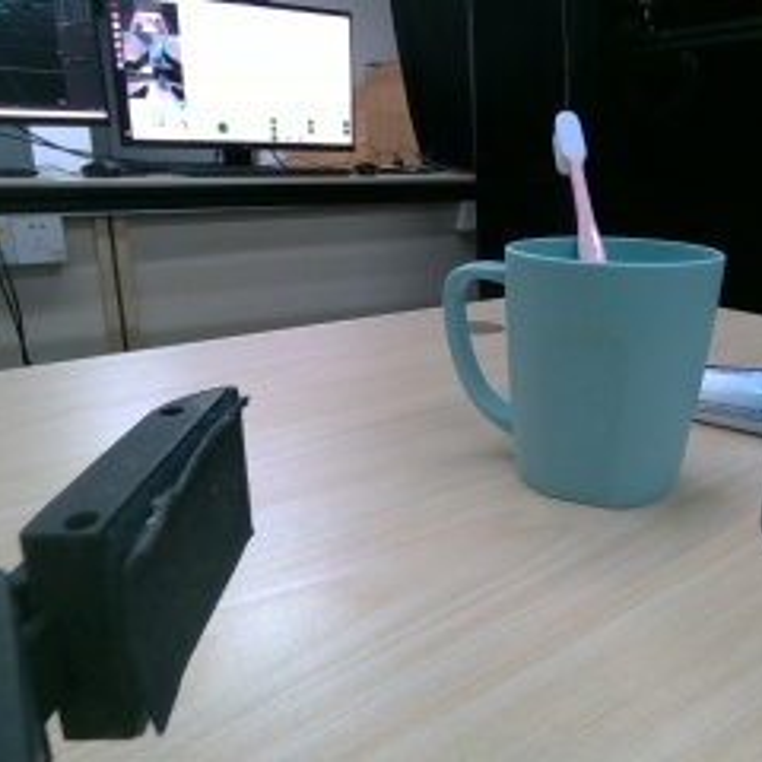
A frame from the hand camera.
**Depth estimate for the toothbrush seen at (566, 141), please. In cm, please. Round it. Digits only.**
33

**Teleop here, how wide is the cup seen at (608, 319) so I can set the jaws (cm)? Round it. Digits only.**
11

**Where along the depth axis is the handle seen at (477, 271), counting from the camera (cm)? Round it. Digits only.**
30

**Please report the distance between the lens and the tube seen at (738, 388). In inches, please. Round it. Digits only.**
14

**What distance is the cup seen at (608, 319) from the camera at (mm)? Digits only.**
249

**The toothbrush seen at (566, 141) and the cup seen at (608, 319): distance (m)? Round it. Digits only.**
0.13

